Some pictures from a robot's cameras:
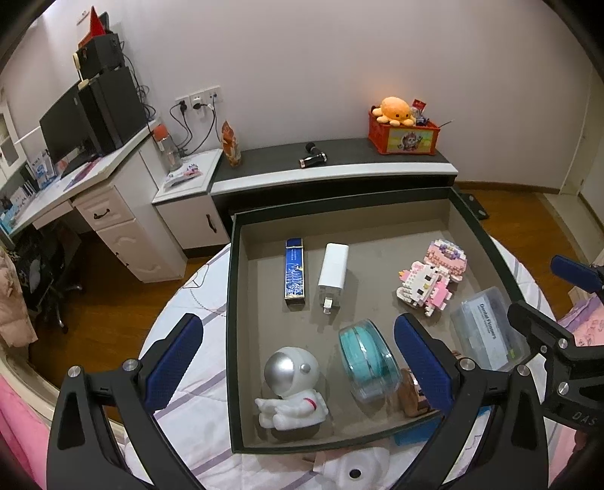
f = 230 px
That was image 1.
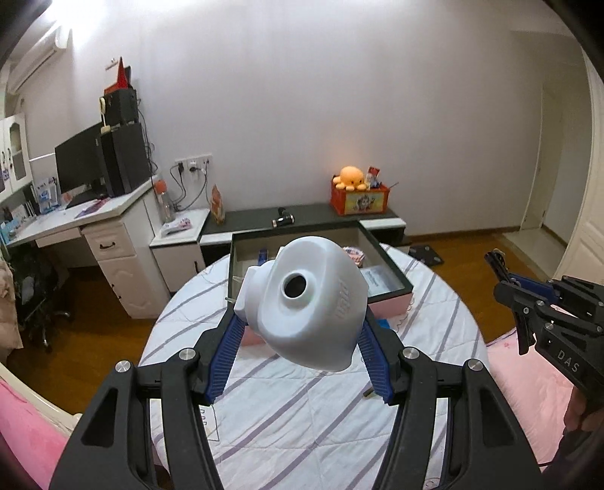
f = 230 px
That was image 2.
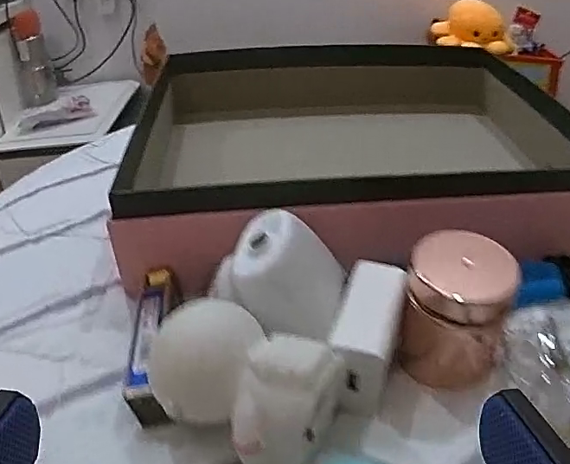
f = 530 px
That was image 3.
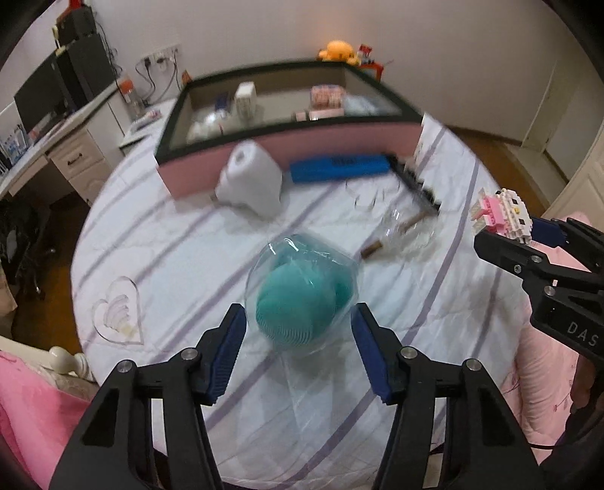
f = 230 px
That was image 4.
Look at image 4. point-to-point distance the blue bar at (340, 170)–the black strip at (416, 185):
7.8 cm
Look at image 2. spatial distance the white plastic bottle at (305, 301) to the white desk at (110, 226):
116.6 cm
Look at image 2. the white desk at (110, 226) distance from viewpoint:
83.0 cm
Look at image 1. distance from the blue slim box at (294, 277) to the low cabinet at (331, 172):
78.2 cm
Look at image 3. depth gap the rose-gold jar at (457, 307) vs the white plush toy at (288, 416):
2.7 cm
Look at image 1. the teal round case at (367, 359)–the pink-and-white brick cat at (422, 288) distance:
9.4 cm
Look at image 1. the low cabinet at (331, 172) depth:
92.3 cm
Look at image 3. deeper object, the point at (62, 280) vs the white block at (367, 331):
the point at (62, 280)
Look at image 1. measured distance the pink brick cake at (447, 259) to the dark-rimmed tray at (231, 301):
22.3 cm
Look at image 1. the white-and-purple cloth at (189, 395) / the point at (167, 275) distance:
110.3 cm
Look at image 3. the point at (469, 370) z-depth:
20.6 cm
